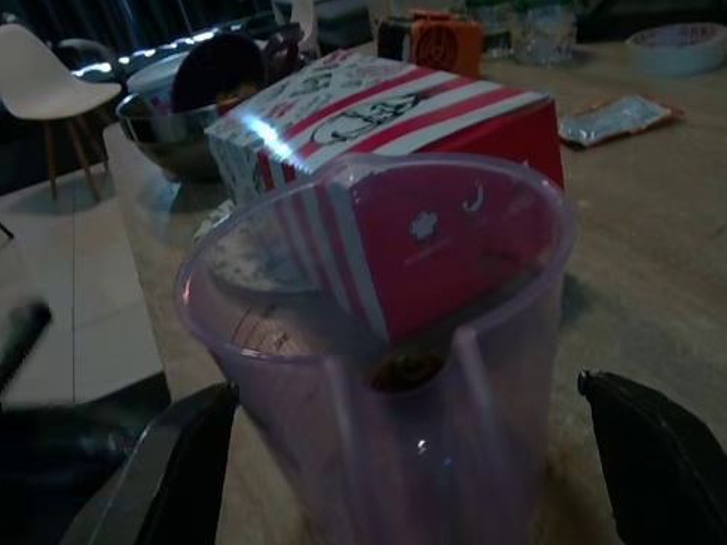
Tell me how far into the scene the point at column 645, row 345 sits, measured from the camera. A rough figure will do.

about 25 cm

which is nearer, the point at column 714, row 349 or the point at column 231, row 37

the point at column 714, row 349

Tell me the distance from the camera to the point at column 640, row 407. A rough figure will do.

about 9 cm

